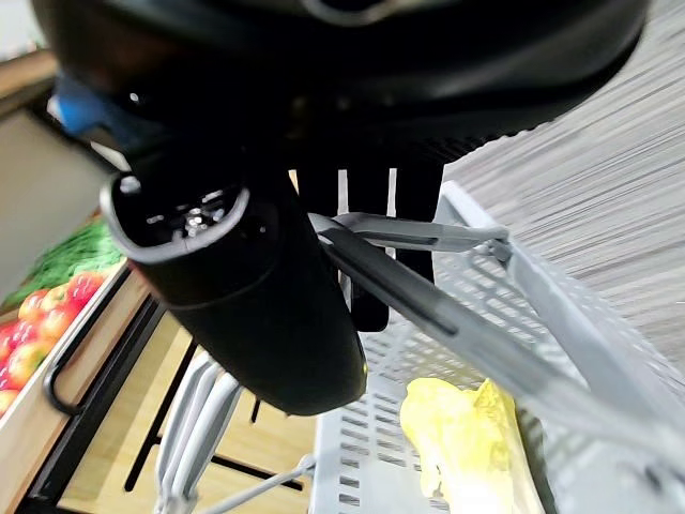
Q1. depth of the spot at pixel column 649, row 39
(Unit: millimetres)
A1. The spot at pixel column 649, row 39 sits about 953 millimetres away.

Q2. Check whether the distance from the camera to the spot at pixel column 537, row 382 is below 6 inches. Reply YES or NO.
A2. YES.

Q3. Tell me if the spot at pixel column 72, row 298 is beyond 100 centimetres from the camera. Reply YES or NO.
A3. NO.

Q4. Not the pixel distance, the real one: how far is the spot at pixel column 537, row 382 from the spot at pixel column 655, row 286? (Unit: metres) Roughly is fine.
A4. approx 0.74 metres

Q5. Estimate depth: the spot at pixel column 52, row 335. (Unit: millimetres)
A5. Looks like 462 millimetres.

